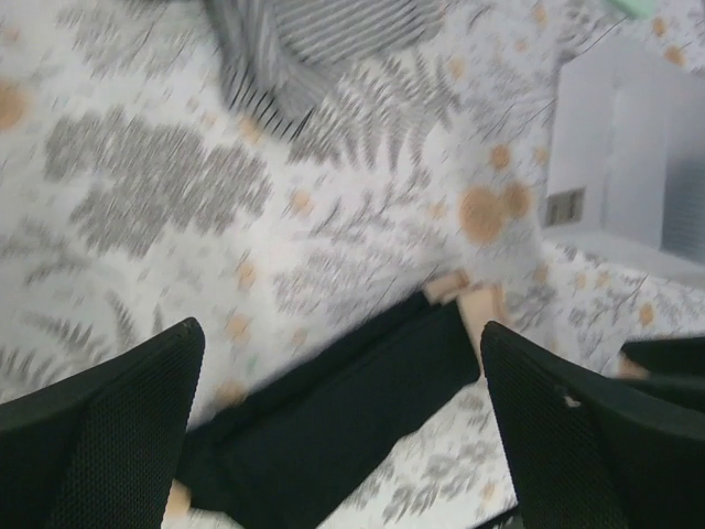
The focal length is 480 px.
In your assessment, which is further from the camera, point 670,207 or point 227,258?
point 670,207

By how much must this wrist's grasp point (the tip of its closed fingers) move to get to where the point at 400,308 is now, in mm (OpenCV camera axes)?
(37, 11, 190)

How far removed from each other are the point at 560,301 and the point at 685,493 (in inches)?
14.99

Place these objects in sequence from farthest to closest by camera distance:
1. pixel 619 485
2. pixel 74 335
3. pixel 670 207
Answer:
1. pixel 670 207
2. pixel 74 335
3. pixel 619 485

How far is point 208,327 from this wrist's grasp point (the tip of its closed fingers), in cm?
17.1

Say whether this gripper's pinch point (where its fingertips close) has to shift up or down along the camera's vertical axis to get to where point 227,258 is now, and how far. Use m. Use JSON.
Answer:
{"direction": "up", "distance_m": 0.024}

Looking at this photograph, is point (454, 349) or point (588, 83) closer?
point (454, 349)

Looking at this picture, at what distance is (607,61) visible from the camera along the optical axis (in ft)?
1.294

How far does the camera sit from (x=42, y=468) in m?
0.070

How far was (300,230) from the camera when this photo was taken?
32.3cm

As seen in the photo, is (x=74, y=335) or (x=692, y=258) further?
(x=692, y=258)

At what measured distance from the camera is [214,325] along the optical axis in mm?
296

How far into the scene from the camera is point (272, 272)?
314 mm

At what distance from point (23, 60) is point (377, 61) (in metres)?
0.229

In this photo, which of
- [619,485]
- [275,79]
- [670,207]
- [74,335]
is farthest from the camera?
[670,207]

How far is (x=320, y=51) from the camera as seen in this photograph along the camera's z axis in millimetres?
314

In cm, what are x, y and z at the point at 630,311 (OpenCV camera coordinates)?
(26.6, 4.5, 45.0)

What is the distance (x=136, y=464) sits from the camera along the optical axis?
0.102 meters

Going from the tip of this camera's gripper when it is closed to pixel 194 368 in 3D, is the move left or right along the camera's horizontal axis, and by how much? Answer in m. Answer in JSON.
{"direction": "left", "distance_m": 0.044}

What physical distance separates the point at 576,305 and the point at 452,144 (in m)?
0.184

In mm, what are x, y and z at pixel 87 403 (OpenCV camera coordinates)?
(-47, 25, 84)

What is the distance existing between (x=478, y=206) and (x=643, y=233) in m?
0.133

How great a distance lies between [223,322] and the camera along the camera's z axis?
11.73 inches

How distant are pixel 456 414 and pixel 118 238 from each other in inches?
10.55

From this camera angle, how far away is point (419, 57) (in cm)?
37.4

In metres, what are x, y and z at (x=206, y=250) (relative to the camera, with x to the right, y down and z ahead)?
(-0.092, -0.009, 0.297)

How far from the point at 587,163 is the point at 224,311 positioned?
1.002 feet
